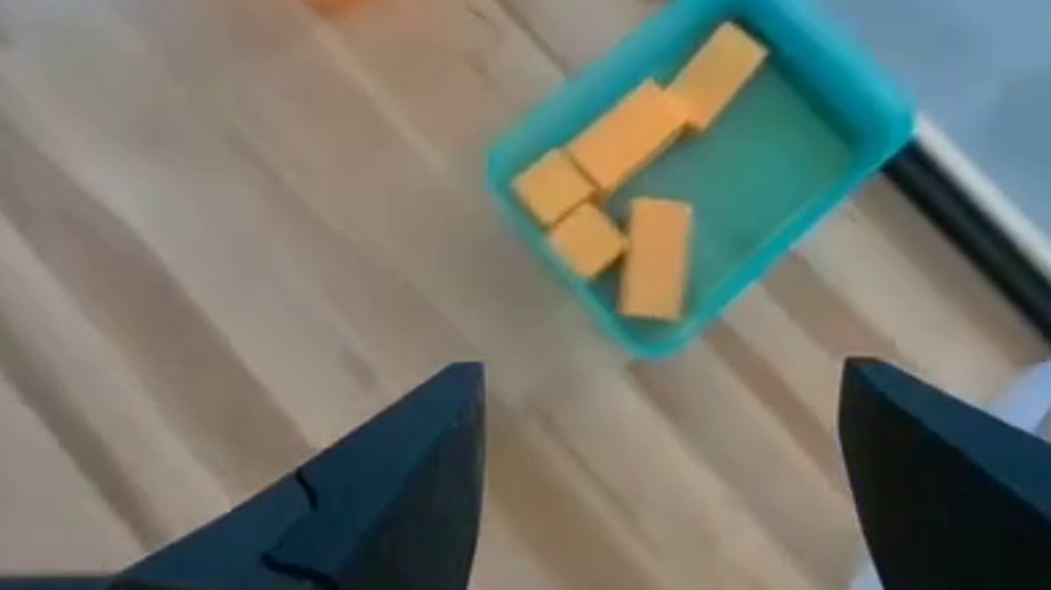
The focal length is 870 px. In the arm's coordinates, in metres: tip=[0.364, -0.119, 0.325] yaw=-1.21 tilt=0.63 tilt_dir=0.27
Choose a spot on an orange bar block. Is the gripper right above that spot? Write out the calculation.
Orange bar block: pixel (642, 124)
Where the gripper would land: (567, 462)
Gap right in the picture ≈ 0.034 m
Gap up in the picture ≈ 0.168 m
Picture right, in the arm's axes = (cos(yaw), sin(yaw)) = (cos(-1.21), sin(-1.21)) = (0.353, -0.936)
Picture up, in the arm's axes = (-sin(yaw), cos(yaw)) = (0.936, 0.353)
Move = gap right × picture right + gap up × picture up = 0.034 × (0.353, -0.936) + 0.168 × (0.936, 0.353) = (0.169, 0.027) m
Target = tip + move = (0.364, -0.119) + (0.169, 0.027) = (0.533, -0.092) m
Distance to move = √(0.169² + 0.027²) = 0.171 m
Lined up (within 0.02 m)? 0.171 ≥ 0.02, so no
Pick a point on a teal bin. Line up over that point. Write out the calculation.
Teal bin: pixel (816, 124)
Where the gripper would land: (567, 462)
Gap right in the picture ≈ 0.135 m
Gap up in the picture ≈ 0.183 m
Picture right, in the arm's axes = (cos(yaw), sin(yaw)) = (cos(-1.21), sin(-1.21)) = (0.353, -0.936)
Picture up, in the arm's axes = (-sin(yaw), cos(yaw)) = (0.936, 0.353)
Move = gap right × picture right + gap up × picture up = 0.135 × (0.353, -0.936) + 0.183 × (0.936, 0.353) = (0.219, -0.062) m
Target = tip + move = (0.364, -0.119) + (0.219, -0.062) = (0.583, -0.181) m
Distance to move = √(0.219² + (-0.062)²) = 0.228 m
Lined up before the move (within 0.02 m)? 0.228 ≥ 0.02, so no
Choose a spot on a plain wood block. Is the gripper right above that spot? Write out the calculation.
Plain wood block: pixel (553, 189)
Where the gripper would land: (567, 462)
Gap right in the picture ≈ -0.010 m
Gap up in the picture ≈ 0.132 m
Picture right, in the arm's axes = (cos(yaw), sin(yaw)) = (cos(-1.21), sin(-1.21)) = (0.353, -0.936)
Picture up, in the arm's axes = (-sin(yaw), cos(yaw)) = (0.936, 0.353)
Move = gap right × picture right + gap up × picture up = -0.010 × (0.353, -0.936) + 0.132 × (0.936, 0.353) = (0.120, 0.056) m
Target = tip + move = (0.364, -0.119) + (0.120, 0.056) = (0.484, -0.063) m
Distance to move = √(0.120² + 0.056²) = 0.132 m
Lined up (within 0.02 m)? 0.132 ≥ 0.02, so no
